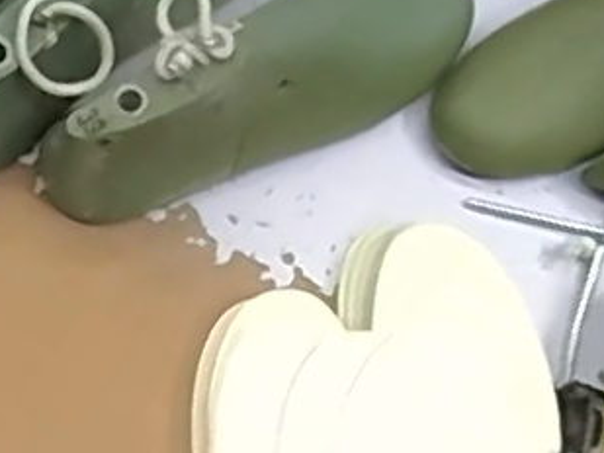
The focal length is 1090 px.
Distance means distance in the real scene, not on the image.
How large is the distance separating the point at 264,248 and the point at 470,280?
0.331 feet

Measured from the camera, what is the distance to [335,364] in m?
0.524

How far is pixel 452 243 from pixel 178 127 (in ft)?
0.480

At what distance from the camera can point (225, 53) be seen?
0.497 m

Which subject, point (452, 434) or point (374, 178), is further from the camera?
point (374, 178)

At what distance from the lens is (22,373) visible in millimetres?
527

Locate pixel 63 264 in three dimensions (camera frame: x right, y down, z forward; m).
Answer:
(-0.121, 0.020, 0.543)

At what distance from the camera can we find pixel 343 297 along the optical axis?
1.855ft

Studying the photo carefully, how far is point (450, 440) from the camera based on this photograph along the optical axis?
53.1cm

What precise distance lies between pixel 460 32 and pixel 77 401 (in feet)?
0.936

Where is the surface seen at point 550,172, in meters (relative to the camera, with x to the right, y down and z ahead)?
(0.128, -0.029, 0.612)

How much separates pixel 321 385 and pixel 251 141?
12.4cm

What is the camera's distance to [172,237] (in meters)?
0.557

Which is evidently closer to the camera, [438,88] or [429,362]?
[429,362]

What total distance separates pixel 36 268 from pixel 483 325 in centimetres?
21.9

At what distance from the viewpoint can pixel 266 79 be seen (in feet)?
1.714

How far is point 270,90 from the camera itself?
528 mm

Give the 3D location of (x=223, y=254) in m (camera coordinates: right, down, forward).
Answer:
(-0.040, 0.015, 0.561)

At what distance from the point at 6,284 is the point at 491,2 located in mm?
318

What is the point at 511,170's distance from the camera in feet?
1.997
